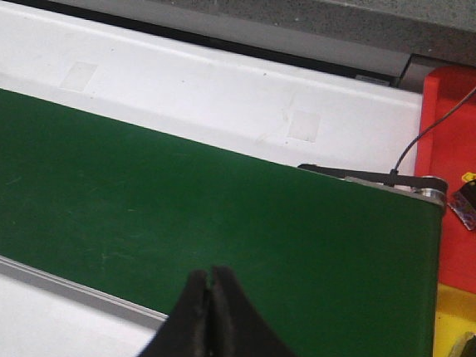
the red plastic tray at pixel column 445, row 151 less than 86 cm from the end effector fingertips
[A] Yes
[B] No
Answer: [A]
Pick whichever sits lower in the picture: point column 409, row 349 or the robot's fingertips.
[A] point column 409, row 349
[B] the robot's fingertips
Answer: [A]
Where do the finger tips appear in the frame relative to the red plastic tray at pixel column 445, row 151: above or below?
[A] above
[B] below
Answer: [B]
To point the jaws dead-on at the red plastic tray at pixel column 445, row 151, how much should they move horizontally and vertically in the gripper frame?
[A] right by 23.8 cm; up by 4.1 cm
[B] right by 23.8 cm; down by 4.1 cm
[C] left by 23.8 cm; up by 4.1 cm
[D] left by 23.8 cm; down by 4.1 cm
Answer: [B]
